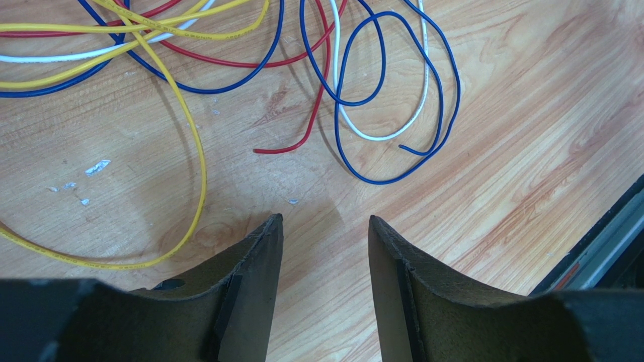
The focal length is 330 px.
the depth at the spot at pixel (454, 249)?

0.207 m.

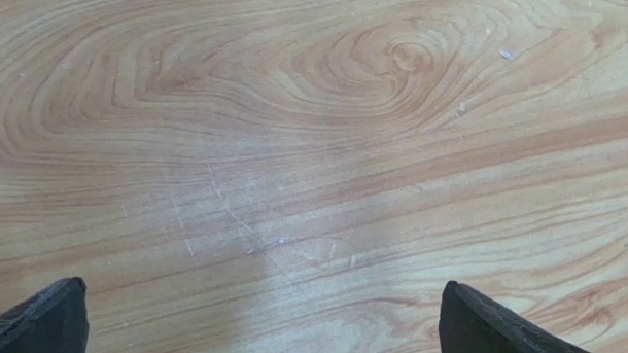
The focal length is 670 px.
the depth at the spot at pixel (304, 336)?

0.207 m.

